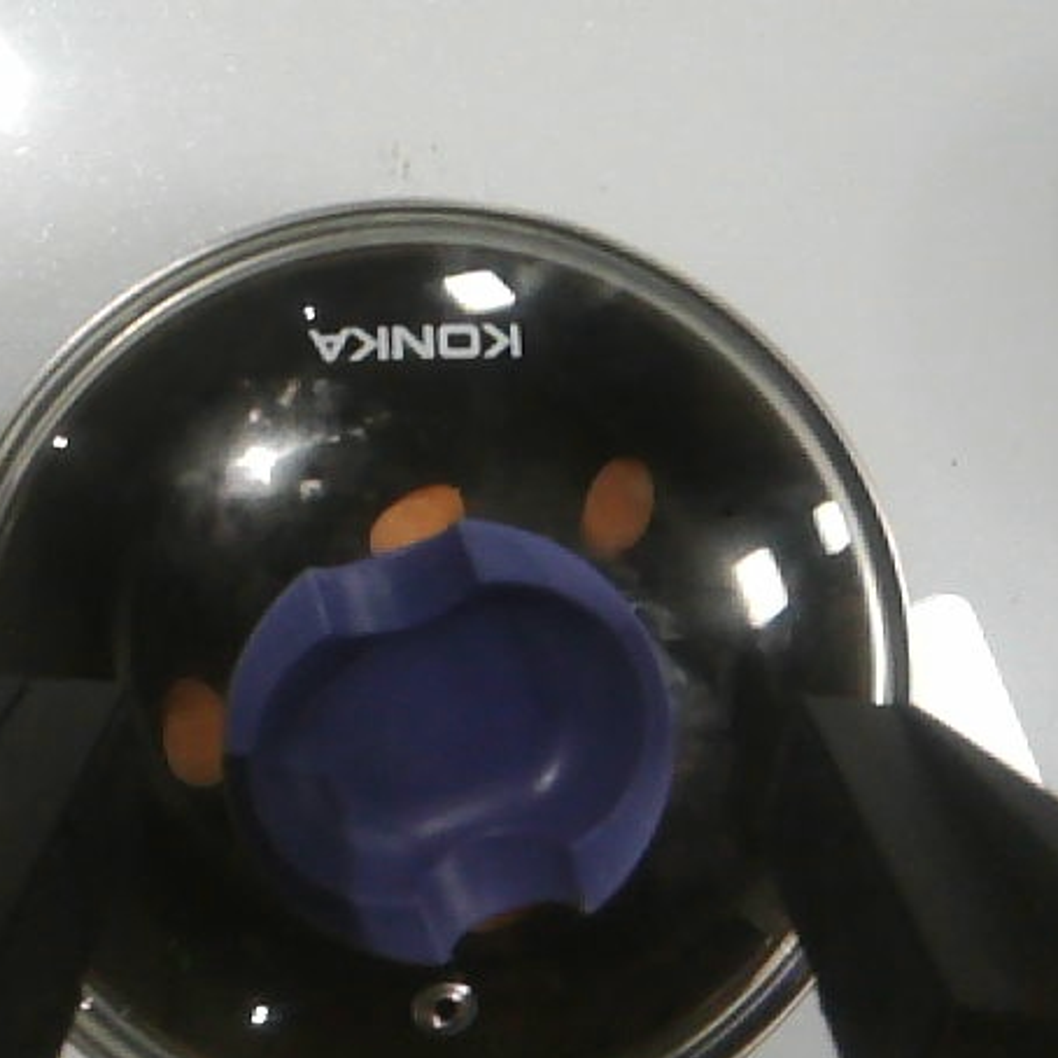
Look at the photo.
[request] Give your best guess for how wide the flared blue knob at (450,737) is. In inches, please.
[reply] 2.4
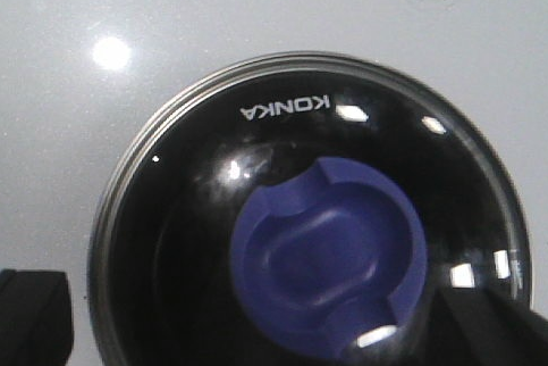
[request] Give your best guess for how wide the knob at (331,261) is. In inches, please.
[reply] 2.4
